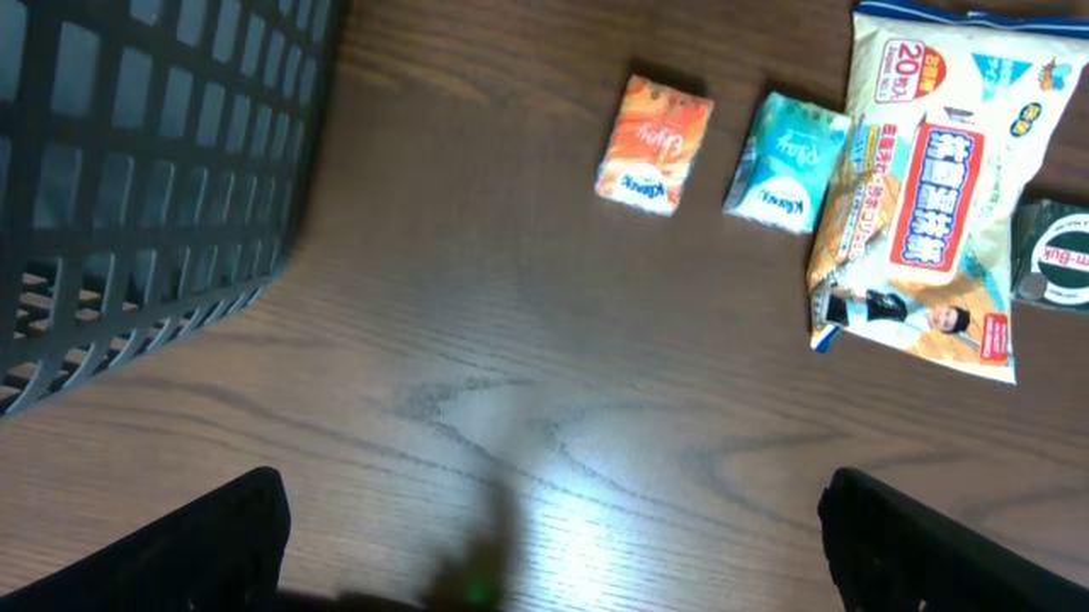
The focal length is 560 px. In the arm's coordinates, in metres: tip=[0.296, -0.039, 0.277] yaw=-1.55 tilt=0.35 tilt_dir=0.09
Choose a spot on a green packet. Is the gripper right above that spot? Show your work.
Green packet: at (1049, 221)
Where the gripper would land: (558, 313)
Gap right in the image ≈ 0.299 m
Gap up in the image ≈ 0.065 m
Image right, in the arm's axes = (cos(yaw), sin(yaw)) = (cos(-1.55), sin(-1.55)) = (0.021, -1.000)
Image up, in the arm's axes = (-sin(yaw), cos(yaw)) = (1.000, 0.021)
Move = gap right × image right + gap up × image up = 0.299 × (0.021, -1.000) + 0.065 × (1.000, 0.021) = (0.071, -0.298) m
Goal = tip + move = (0.296, -0.039) + (0.071, -0.298) = (0.367, -0.337) m
Distance to move = √(0.071² + (-0.298)²) = 0.306 m
Lined up (within 0.02 m)? 0.306 ≥ 0.02, so no
